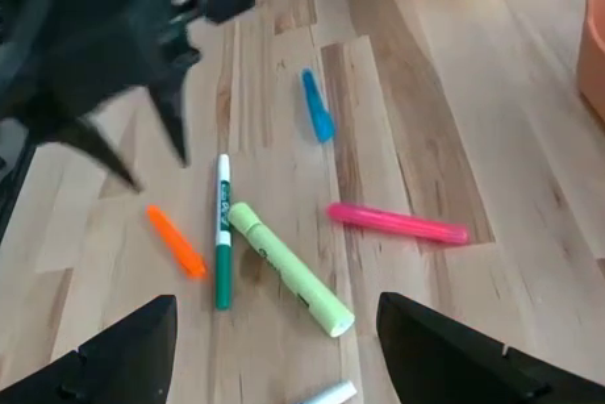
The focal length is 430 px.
Which object is farther from the gripper's fingertips in 3D space, the light green marker seen at 334,317 or the orange marker seen at 191,262? orange marker
The blue marker seen at 320,116 remains still. In the picture, must the orange marker seen at 191,262 travel down or up to get to it? up
which side of the image does the blue marker seen at 320,116 need to move toward to line up with the gripper? left
Is a 60 cm forward movement of the gripper going to undershoot the blue marker seen at 320,116 with the fingertips? no
